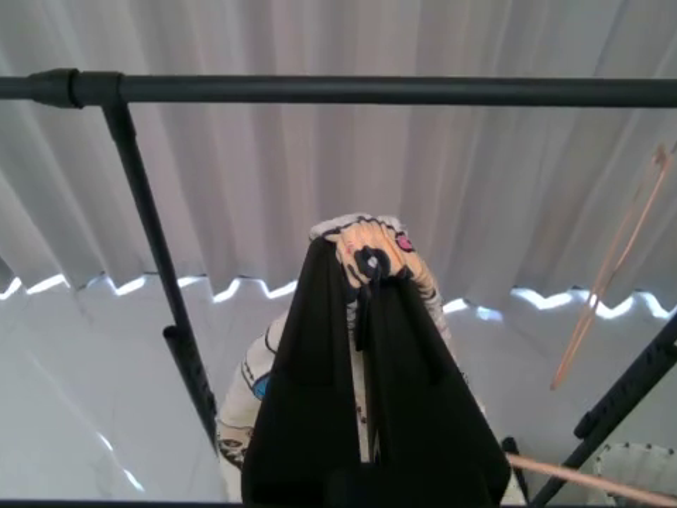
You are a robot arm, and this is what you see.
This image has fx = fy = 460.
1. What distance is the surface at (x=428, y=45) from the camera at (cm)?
103.9 centimeters
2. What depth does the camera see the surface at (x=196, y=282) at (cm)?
164.3 centimeters
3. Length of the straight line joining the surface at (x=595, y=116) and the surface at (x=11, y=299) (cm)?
189.4 centimeters
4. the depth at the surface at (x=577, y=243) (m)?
1.468 meters
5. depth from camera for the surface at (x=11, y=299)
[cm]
154.9 centimeters
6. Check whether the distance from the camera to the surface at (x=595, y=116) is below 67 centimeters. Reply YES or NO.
NO
